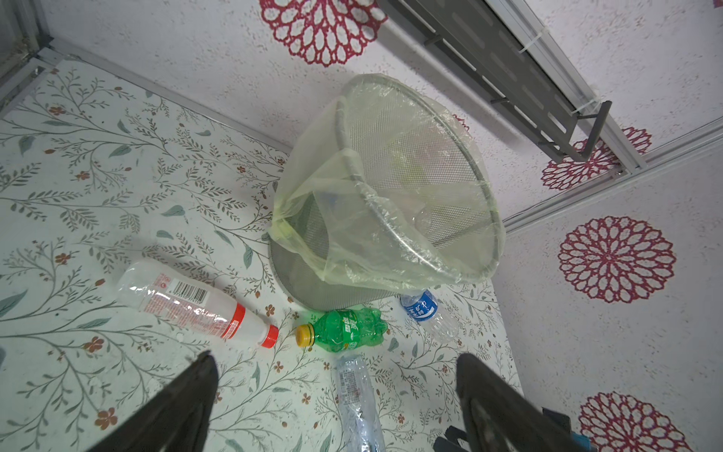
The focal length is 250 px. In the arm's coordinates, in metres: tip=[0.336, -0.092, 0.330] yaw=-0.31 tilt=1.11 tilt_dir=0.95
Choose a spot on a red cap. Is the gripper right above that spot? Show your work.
Red cap: pixel (272, 336)
Going straight down, the gripper lands at: (215, 383)
Gap right in the picture ≈ 0.058 m
Gap up in the picture ≈ 0.054 m
Picture right, in the arm's axes = (cos(yaw), sin(yaw)) = (cos(-0.31), sin(-0.31)) = (0.952, -0.305)
Picture up, in the arm's axes = (-sin(yaw), cos(yaw)) = (0.305, 0.952)
Move = gap right × picture right + gap up × picture up = 0.058 × (0.952, -0.305) + 0.054 × (0.305, 0.952) = (0.072, 0.034) m
Goal = tip + move = (0.336, -0.092) + (0.072, 0.034) = (0.408, -0.058) m
Length of the move = √(0.072² + 0.034²) = 0.080 m
Lined up (within 0.02 m)? 0.080 ≥ 0.02, so no
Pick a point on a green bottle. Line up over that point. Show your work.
Green bottle: pixel (347, 328)
Going straight down, the gripper lands at: (215, 383)
Gap right in the picture ≈ 0.167 m
Gap up in the picture ≈ 0.070 m
Picture right, in the arm's axes = (cos(yaw), sin(yaw)) = (cos(-0.31), sin(-0.31)) = (0.952, -0.305)
Picture up, in the arm's axes = (-sin(yaw), cos(yaw)) = (0.305, 0.952)
Move = gap right × picture right + gap up × picture up = 0.167 × (0.952, -0.305) + 0.070 × (0.305, 0.952) = (0.180, 0.016) m
Goal = tip + move = (0.336, -0.092) + (0.180, 0.016) = (0.516, -0.076) m
Length of the move = √(0.180² + 0.016²) = 0.181 m
Lined up before moving (within 0.02 m)? 0.181 ≥ 0.02, so no
